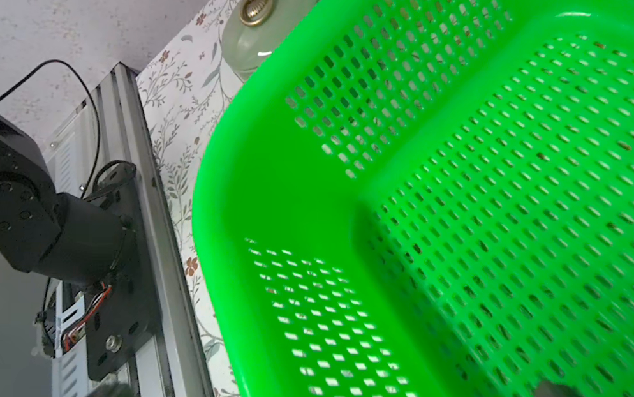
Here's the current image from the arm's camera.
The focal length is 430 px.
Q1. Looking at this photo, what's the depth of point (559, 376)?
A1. approx. 18.7 cm

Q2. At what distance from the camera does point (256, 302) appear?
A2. approx. 17.4 cm

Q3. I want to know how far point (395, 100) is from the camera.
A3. approx. 25.1 cm

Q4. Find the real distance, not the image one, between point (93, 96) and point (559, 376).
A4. approx. 63.0 cm

